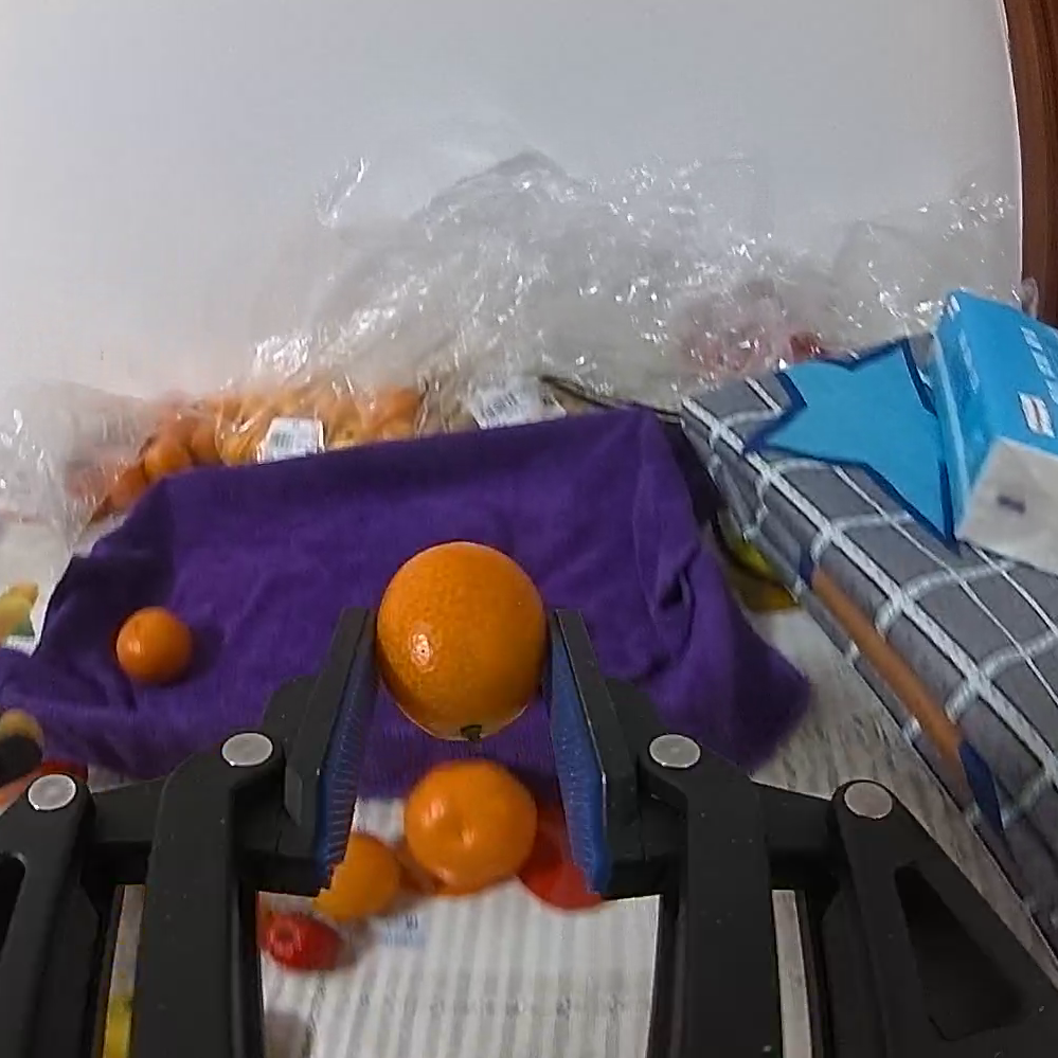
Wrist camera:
1. Splitting the image with a vertical line between the blue tissue pack and the orange near column 462, row 628, is the orange near column 462, row 628 in the right or left part?
Left.
2. To bring the orange near column 462, row 628 horizontally closer to the blue tissue pack, is moving it rightward in the image the wrong way?
No.
3. If a horizontal line sweeps down the photo from its top edge, which would it touch first, the orange near column 462, row 628 or the blue tissue pack?
The blue tissue pack.
